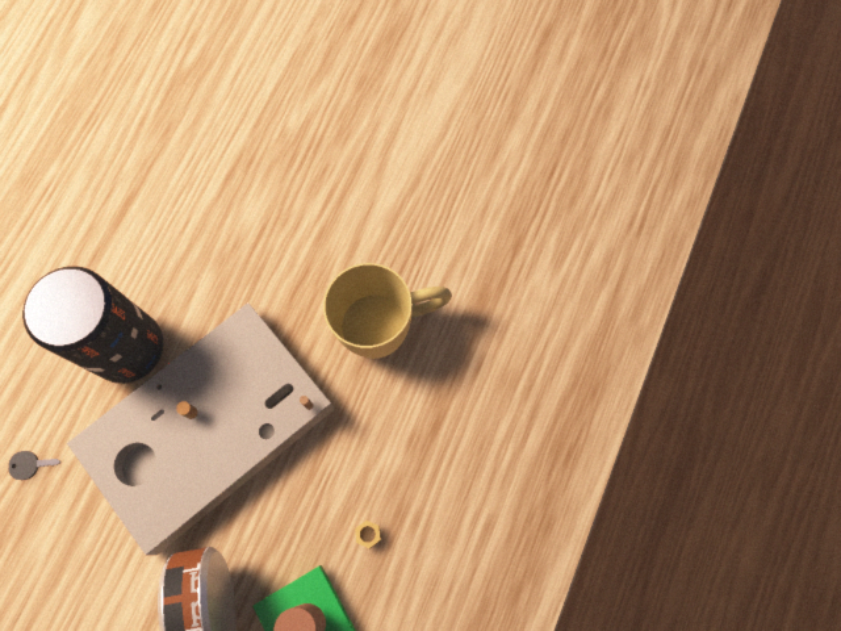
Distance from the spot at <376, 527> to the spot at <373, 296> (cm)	19.8
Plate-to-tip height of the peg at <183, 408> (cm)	2.2
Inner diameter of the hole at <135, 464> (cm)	3.5
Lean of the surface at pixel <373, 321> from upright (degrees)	90
